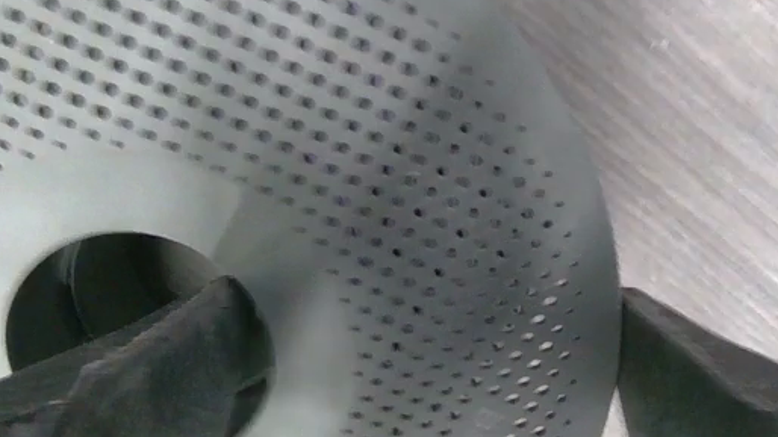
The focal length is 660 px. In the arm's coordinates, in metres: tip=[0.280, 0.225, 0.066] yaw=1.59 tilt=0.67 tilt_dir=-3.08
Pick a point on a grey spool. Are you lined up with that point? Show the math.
Grey spool: at (156, 46)
Where the gripper would land if lowered vertically: (426, 295)
Offset right in the picture ~ -0.047 m
Offset up in the picture ~ 0.054 m
Picture right, in the arm's axes = (cos(yaw), sin(yaw)) = (cos(1.59), sin(1.59)) = (-0.019, 1.000)
Picture up, in the arm's axes = (-sin(yaw), cos(yaw)) = (-1.000, -0.019)
Move = offset right * picture right + offset up * picture up = -0.047 * (-0.019, 1.000) + 0.054 * (-1.000, -0.019) = (-0.053, -0.048) m
New position = tip + move = (0.280, 0.225) + (-0.053, -0.048) = (0.227, 0.177) m
Length of the move = sqrt((-0.053)**2 + (-0.048)**2) = 0.072 m
Lined up (within 0.02 m)? 0.072 >= 0.02, so no
